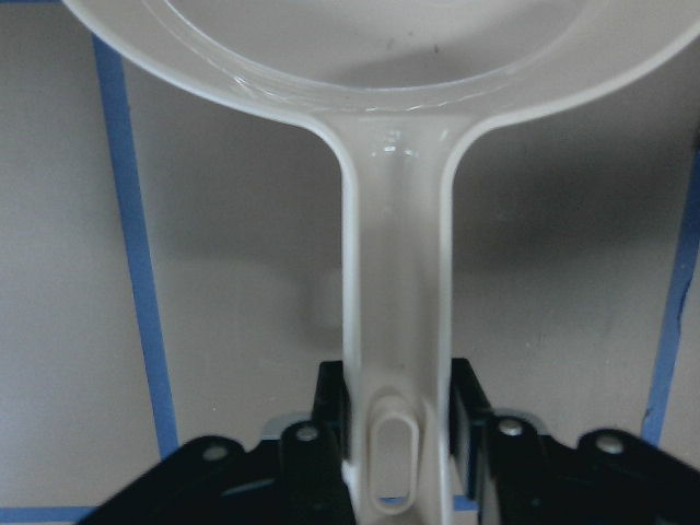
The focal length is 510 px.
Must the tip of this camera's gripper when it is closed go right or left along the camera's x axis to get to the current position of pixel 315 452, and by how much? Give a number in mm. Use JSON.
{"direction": "left", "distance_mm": 20}

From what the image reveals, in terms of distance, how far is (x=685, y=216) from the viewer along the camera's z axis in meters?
0.22

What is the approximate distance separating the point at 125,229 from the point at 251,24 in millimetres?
99

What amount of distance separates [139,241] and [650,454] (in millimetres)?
195

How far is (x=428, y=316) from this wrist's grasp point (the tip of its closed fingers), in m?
0.03

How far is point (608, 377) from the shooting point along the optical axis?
241mm

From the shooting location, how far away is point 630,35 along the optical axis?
159mm

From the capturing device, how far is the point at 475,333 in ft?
0.76

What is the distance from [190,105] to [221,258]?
0.207 ft

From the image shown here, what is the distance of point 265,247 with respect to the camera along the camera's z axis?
0.714 feet

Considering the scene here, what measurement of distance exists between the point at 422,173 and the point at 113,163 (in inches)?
5.21

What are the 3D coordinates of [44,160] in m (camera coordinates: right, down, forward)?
(-0.126, -0.040, 0.204)

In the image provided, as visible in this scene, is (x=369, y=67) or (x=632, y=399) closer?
(x=369, y=67)

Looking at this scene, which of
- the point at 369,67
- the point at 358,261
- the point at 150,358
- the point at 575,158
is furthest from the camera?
the point at 150,358

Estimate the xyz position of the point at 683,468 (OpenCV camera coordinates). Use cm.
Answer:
(6.0, 3.9, 9.5)

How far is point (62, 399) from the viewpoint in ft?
0.78

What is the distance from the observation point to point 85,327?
226mm

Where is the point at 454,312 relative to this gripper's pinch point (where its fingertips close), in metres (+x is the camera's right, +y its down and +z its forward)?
(0.031, -0.016, 0.070)

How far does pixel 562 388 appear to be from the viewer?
0.24 metres

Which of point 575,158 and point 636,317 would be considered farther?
point 636,317

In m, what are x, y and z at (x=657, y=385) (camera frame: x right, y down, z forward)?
(0.142, 0.059, 0.243)

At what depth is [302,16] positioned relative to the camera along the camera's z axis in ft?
0.58

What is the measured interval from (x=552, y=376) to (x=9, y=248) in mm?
247

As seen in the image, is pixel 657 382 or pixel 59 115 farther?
pixel 657 382

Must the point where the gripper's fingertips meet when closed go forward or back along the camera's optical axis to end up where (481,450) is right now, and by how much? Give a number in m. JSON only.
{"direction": "back", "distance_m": 0.046}

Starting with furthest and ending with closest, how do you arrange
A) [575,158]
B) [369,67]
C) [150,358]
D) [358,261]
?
[150,358], [575,158], [369,67], [358,261]

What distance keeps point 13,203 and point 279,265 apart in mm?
111
